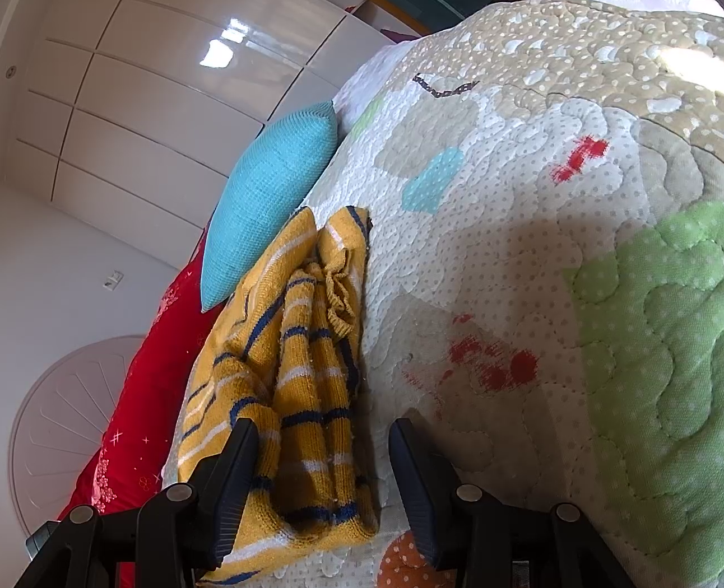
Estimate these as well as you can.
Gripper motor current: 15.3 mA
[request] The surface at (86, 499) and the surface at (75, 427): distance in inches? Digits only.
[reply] 24.3
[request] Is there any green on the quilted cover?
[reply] Yes, there is.
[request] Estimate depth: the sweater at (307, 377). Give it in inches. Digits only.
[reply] 5.4
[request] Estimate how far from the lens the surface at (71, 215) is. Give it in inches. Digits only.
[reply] 74.6
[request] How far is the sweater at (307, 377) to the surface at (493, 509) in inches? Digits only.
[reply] 3.6
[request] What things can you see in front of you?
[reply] I see a striped knit garment, a turquoise cushion, red patterned fabric, a quilted bedspread and my two black gripper fingers.
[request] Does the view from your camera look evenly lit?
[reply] No, it has bright highlights and shadows.
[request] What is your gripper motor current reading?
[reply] 15.3 mA
